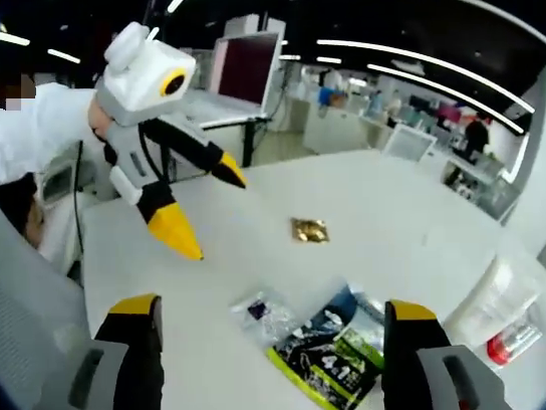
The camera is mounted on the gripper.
What's the z-distance of the sachet pack near x=332, y=350 from the camera? Report lengths in inches. A rough figure will do.
Answer: 8
What's the z-distance of the surface at x=299, y=337 from the camera? Report lengths in inches. A rough figure will do.
Answer: 8
What's the z-distance of the surface at x=329, y=382 from the camera? Report lengths in inches. A rough figure will do.
Answer: 6
What's the z-distance of the surface at x=130, y=217 from the camera? Report lengths in inches. A rough figure will do.
Answer: 13
